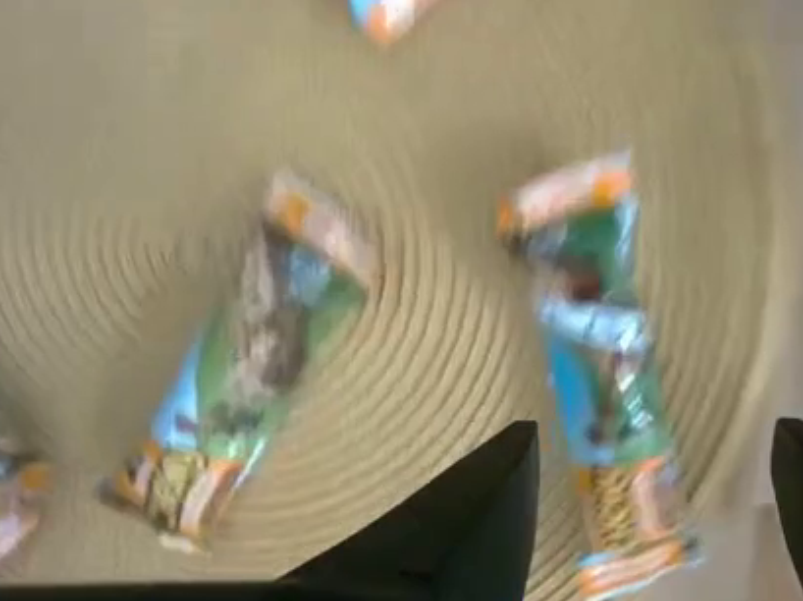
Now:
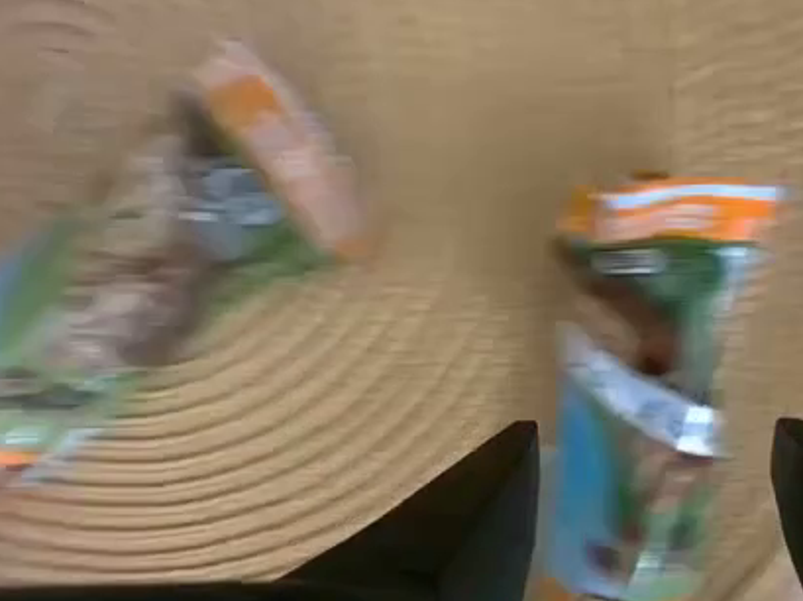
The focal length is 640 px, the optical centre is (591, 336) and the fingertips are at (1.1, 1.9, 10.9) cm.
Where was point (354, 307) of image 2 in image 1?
[397, 314]
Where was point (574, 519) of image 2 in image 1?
[571, 415]
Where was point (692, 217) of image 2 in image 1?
[579, 197]
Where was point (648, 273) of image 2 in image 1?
[568, 240]
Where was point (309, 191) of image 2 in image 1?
[345, 250]
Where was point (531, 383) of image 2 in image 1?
[522, 340]
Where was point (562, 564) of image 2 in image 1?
[574, 451]
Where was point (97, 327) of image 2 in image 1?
[253, 367]
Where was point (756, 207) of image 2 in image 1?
[619, 177]
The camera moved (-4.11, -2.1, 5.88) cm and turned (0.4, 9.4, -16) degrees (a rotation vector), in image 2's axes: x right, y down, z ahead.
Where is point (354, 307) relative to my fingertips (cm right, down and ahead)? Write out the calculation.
Same point in image 1: (397, 314)
Lens distortion: small
Corrected for the turn = (397, 314) rotated by (-0.4, -9.4, 16) degrees = (291, 246)
Disparity in x = 291 - 354 = -63 px
Pixels from centre = 291 - 591 = -300 px
Depth = (focal length * move right - pixels from centre * move ahead) / disparity = (640 * (-4.11) - (-300) * 5.88) / (-63) = (-2630.4 - (-1764)) / (-63) = -866.4 / (-63) = 13.8 cm
Right of the camera = (x - centre x) * depth / focal length = (354 - 591) * 13.8 / 640 = -5.1 cm
Down from the camera = (y - centre y) * depth / focal length = (307 - 336) * 13.8 / 640 = -0.6 cm
From the fingertips = (right, down, depth) - fingertips = (-5.1, -0.6, 13.8) - (1.1, 1.9, 10.9) = (-6.2, -2.5, 2.9) cm
If I closed now, would that point be between the fingertips? no
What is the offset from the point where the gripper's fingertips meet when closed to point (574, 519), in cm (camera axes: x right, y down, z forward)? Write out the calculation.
Same point in image 1: (571, 415)
Lens distortion: small
Corrected for the turn = (571, 415) rotated by (-0.4, -9.4, 16) degrees = (443, 398)
Disparity in x = 443 - 574 = -131 px
Pixels from centre = 443 - 591 = -148 px
Depth = (focal length * move right - pixels from centre * move ahead) / disparity = (640 * (-4.11) - (-148) * 5.88) / (-131) = (-2630.4 - (-870.24)) / (-131) = -1760.16 / (-131) = 13.4 cm
Right of the camera = (x - centre x) * depth / focal length = (574 - 591) * 13.4 / 640 = -0.4 cm
Down from the camera = (y - centre y) * depth / focal length = (519 - 336) * 13.4 / 640 = 3.8 cm
From the fingertips = (right, down, depth) - fingertips = (-0.4, 3.8, 13.4) - (1.1, 1.9, 10.9) = (-1.5, 1.9, 2.5) cm
If I closed now, would that point be between the fingertips? no
